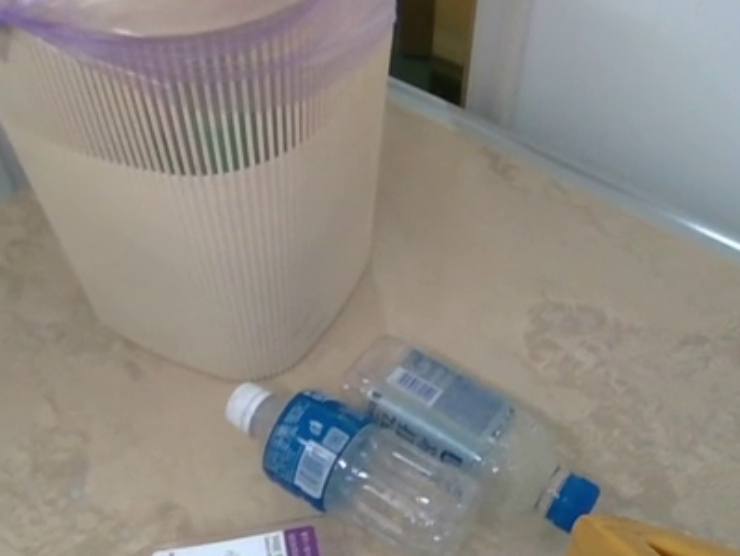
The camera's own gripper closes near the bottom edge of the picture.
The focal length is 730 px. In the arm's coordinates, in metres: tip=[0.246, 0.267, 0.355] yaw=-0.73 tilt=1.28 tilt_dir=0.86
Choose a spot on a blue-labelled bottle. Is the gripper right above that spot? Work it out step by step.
Blue-labelled bottle: at (415, 393)
Going straight down, the gripper lands: below the picture
Offset right in the picture ≈ 0.066 m
Offset up in the picture ≈ 0.239 m
Picture right, in the arm's axes = (cos(yaw), sin(yaw)) = (cos(-0.73), sin(-0.73)) = (0.745, -0.667)
Picture up, in the arm's axes = (-sin(yaw), cos(yaw)) = (0.667, 0.745)
Move = offset right · picture right + offset up · picture up = 0.066 · (0.745, -0.667) + 0.239 · (0.667, 0.745) = (0.209, 0.134) m
Goal = tip + move = (0.246, 0.267) + (0.209, 0.134) = (0.455, 0.401) m
Distance to move = √(0.209² + 0.134²) = 0.248 m
Lined up (within 0.02 m)? 0.248 ≥ 0.02, so no
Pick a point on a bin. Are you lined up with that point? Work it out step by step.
Bin: at (188, 112)
Going straight down, the gripper lands: below the picture
Offset right in the picture ≈ -0.048 m
Offset up in the picture ≈ 0.265 m
Picture right, in the arm's axes = (cos(yaw), sin(yaw)) = (cos(-0.73), sin(-0.73)) = (0.745, -0.667)
Picture up, in the arm's axes = (-sin(yaw), cos(yaw)) = (0.667, 0.745)
Move = offset right · picture right + offset up · picture up = -0.048 · (0.745, -0.667) + 0.265 · (0.667, 0.745) = (0.141, 0.229) m
Goal = tip + move = (0.246, 0.267) + (0.141, 0.229) = (0.387, 0.496) m
Distance to move = √(0.141² + 0.229²) = 0.269 m
Lined up (within 0.02 m)? 0.269 ≥ 0.02, so no
